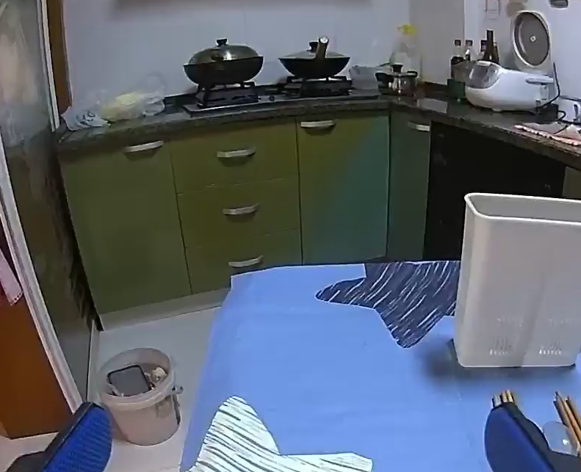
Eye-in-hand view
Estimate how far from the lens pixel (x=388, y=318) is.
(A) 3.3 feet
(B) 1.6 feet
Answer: B
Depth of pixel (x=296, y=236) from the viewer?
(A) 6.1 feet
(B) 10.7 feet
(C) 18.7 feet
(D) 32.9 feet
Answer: A
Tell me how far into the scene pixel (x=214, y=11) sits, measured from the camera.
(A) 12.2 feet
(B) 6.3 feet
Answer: B
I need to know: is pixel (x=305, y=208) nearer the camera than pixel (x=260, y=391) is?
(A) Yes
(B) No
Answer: B
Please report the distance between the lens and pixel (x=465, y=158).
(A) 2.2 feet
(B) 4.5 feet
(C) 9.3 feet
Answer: B
